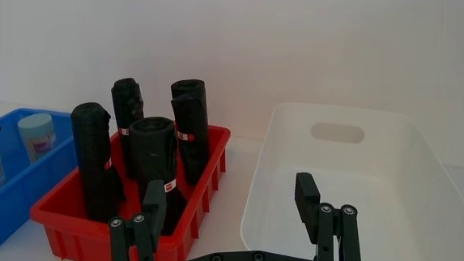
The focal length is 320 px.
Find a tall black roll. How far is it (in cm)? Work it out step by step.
Position in the image: (153, 137)
Endpoints: (137, 179), (176, 173)
Apparent span = √((176 - 137)² + (179 - 173)²) = 39 px
Actual span ≈ 4.1 cm
Depth = focal length × actual span / apparent span = 320 × 4.1 / 39 = 33.6 cm
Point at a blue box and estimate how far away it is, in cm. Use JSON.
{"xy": [0, 214], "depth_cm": 37.9}
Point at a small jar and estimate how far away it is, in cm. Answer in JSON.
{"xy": [36, 127], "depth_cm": 50.1}
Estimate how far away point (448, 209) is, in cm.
31.1
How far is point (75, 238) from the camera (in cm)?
34.2
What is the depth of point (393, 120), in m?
0.45
